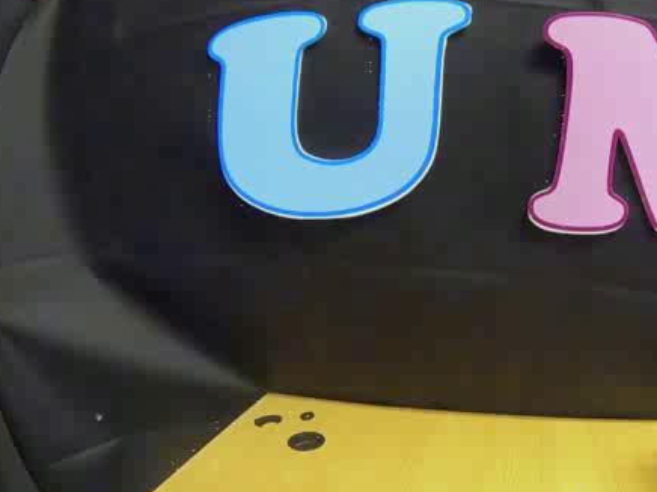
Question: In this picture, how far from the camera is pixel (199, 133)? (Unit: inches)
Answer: roughly 25.8 in

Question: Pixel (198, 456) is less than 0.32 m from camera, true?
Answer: no

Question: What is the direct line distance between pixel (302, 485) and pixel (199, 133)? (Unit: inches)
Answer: roughly 21.0 in

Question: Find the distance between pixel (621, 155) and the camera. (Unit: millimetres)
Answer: roughly 463 mm

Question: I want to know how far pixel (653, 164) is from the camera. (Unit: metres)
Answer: roughly 0.448 m

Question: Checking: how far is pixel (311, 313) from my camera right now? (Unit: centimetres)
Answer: roughly 67.6 cm

